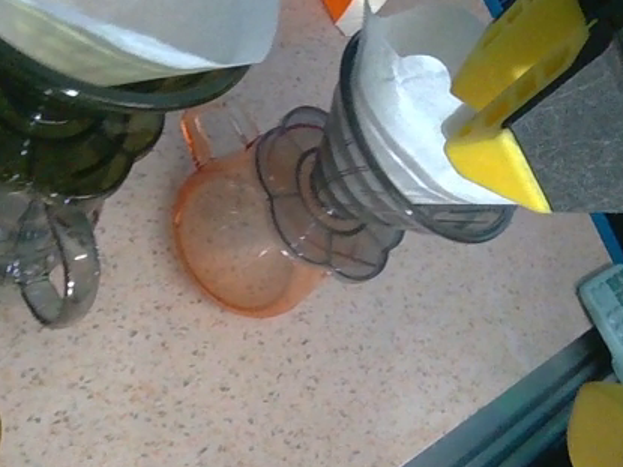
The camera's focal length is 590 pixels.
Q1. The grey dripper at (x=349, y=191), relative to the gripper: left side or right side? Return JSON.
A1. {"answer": "right"}

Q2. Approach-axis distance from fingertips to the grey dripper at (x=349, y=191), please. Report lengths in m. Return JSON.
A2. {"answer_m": 0.156}

